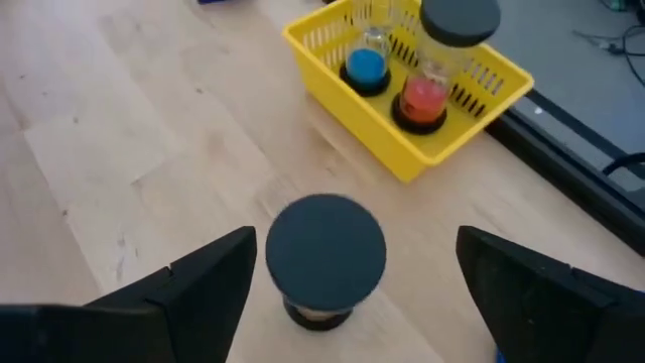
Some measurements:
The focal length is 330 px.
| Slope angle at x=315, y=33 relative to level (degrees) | 81 |
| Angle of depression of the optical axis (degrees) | 62 |
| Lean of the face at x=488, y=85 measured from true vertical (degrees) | 7 |
